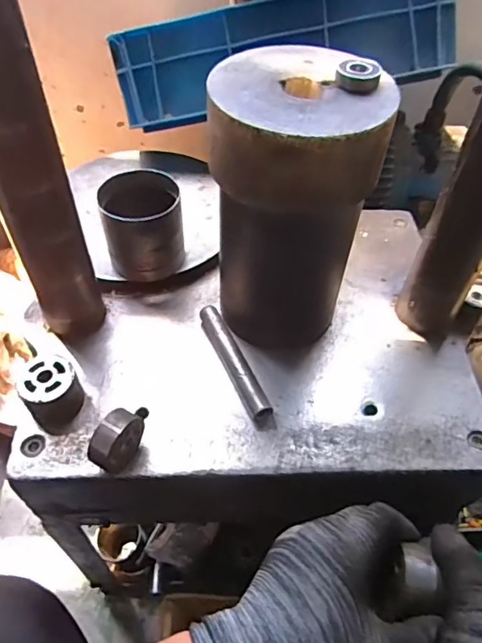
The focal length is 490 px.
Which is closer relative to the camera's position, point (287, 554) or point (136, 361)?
point (287, 554)

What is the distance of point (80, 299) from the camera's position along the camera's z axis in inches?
19.86

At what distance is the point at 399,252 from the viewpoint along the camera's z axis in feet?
2.08

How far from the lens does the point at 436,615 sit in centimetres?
31.1

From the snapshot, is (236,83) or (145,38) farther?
(145,38)

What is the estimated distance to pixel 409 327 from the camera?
0.55 m

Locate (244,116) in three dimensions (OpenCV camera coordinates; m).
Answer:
(0.002, -0.143, 0.343)

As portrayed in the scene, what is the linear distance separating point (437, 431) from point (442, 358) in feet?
0.29

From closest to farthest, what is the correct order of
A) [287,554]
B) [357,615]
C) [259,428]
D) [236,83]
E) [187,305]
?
1. [357,615]
2. [287,554]
3. [236,83]
4. [259,428]
5. [187,305]

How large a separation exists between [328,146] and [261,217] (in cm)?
9.4

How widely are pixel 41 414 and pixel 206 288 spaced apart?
226 millimetres

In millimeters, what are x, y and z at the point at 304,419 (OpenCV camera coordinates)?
(62, 95, 476)

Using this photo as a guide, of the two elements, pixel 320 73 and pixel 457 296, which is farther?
pixel 457 296

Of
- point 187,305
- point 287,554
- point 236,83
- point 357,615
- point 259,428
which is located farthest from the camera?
point 187,305

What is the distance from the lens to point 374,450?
45.7cm

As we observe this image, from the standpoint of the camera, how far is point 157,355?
52.2 cm

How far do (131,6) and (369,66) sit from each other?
610 millimetres

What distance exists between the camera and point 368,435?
1.536 ft

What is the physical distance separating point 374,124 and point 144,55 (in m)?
0.40

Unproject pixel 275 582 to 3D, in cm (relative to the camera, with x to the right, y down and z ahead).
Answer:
(2.3, 17.5, 32.8)

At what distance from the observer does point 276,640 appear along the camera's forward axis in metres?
0.30

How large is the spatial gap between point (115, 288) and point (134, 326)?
0.194ft

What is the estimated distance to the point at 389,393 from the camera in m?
0.50
